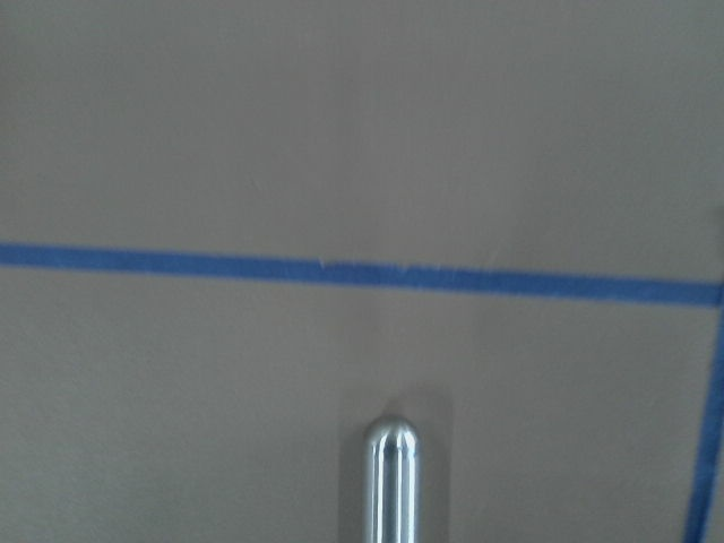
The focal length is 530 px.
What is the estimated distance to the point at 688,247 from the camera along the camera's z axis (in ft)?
0.682

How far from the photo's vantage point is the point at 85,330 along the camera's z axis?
23.3 centimetres

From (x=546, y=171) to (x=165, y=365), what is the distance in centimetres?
18.1

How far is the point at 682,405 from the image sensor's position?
0.715ft

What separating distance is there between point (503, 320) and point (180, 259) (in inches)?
5.46

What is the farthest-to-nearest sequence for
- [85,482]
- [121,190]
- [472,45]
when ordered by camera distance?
1. [85,482]
2. [121,190]
3. [472,45]

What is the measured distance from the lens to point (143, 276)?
0.227 m

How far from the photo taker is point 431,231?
21.4 cm

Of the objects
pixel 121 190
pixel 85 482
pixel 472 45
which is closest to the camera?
pixel 472 45

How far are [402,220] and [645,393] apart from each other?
124mm

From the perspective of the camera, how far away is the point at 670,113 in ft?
0.657

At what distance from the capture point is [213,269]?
0.224 metres

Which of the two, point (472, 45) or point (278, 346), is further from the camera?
point (278, 346)

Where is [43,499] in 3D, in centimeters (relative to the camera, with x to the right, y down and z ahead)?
(-15.1, 10.6, 24.8)

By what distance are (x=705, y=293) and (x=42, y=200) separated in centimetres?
27.8

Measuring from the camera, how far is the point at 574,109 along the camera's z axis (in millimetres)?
202

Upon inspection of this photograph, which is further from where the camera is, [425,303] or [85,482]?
[85,482]

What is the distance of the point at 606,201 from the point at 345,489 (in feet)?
0.536

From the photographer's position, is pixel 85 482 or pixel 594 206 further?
pixel 85 482

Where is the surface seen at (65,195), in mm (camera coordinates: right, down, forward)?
(-127, -34, 224)

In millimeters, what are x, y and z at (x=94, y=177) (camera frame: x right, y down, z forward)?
(-113, -41, 222)

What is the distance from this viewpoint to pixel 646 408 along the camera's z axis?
0.219 metres

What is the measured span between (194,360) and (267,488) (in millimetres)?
66
